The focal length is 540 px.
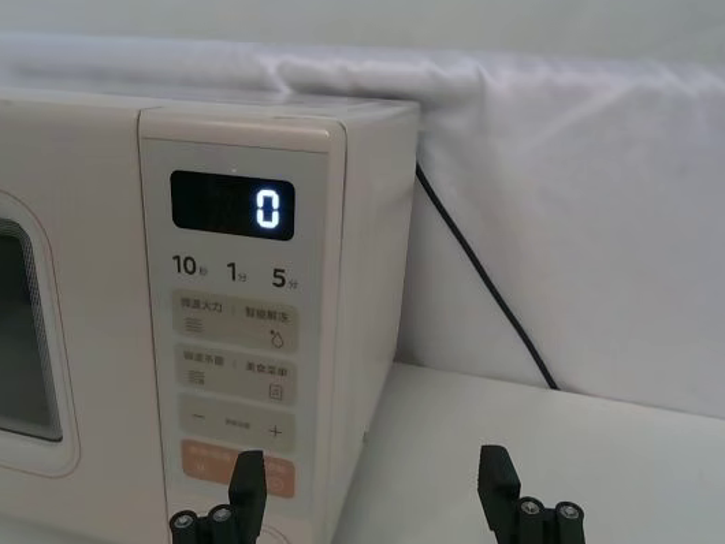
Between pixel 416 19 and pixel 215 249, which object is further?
pixel 416 19

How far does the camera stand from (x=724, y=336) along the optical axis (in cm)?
47.0

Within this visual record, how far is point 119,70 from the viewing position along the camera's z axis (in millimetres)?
527

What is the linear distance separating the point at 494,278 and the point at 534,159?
0.11m

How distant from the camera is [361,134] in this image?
23.2cm

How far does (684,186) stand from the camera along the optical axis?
438 mm

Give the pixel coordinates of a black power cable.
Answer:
(491,286)

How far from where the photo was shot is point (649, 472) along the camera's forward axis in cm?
41.9

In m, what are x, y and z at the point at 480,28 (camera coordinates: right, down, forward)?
(0.117, -0.243, 0.545)

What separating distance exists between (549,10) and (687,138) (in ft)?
0.63

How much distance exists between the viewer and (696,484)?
408mm

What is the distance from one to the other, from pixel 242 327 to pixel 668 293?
39.7 centimetres

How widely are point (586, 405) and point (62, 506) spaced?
1.434 ft

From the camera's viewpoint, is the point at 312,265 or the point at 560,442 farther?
the point at 560,442

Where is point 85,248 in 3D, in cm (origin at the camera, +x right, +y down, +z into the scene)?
(-12.4, -1.1, 23.7)

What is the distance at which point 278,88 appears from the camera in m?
0.49

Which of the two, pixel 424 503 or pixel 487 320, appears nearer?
pixel 424 503

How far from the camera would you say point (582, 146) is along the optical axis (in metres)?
0.45
